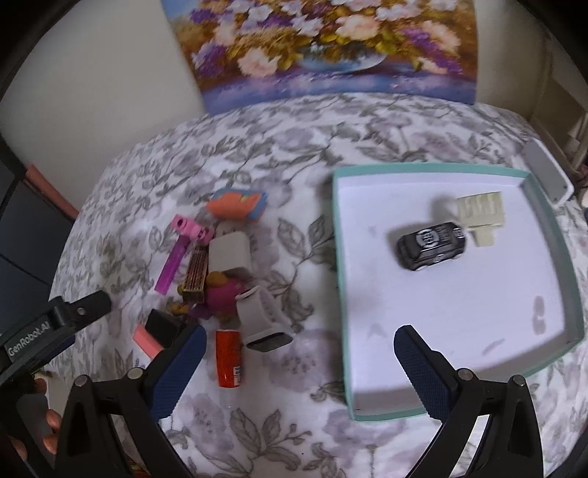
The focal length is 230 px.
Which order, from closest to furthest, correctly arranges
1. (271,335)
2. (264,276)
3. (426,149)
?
(271,335) < (264,276) < (426,149)

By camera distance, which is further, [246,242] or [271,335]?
[246,242]

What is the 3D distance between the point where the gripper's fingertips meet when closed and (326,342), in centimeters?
6.7

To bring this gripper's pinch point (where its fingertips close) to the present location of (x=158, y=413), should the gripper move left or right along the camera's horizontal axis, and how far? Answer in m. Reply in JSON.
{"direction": "left", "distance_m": 0.051}

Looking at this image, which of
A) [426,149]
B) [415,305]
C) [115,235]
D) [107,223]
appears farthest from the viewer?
[107,223]

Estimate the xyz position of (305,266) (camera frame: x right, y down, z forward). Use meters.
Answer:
(0.008, 0.007, 0.216)

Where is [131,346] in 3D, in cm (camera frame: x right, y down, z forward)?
(-21.7, 11.4, 22.1)

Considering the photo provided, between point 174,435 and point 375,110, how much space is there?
20.86 inches

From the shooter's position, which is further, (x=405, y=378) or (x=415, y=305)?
(x=415, y=305)

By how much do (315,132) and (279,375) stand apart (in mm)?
306

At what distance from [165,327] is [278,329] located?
112mm

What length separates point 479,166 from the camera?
0.186 m

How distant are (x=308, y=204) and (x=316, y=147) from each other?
10.2cm

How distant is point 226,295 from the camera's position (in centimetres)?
18.6

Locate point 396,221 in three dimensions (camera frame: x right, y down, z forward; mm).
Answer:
(99, -38, 211)

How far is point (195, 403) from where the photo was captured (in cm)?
17.8

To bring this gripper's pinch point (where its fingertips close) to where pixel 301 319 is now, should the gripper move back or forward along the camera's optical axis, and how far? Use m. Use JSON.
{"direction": "forward", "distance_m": 0.066}

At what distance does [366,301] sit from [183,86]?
0.617 m

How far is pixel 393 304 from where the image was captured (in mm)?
180

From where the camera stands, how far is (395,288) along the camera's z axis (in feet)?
0.607

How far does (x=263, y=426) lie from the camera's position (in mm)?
159

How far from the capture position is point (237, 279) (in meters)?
0.207

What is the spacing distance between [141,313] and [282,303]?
0.639ft

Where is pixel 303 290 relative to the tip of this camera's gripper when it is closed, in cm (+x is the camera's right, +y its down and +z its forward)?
(0.3, -0.8, 7.7)

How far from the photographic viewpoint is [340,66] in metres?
0.300

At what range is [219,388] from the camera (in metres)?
0.181

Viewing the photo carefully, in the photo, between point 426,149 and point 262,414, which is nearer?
point 262,414
